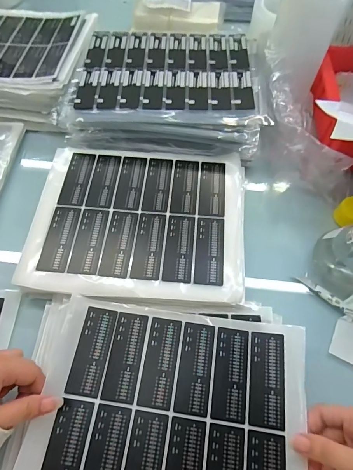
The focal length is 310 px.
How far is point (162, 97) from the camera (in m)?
0.47
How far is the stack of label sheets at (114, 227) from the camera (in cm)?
42.2
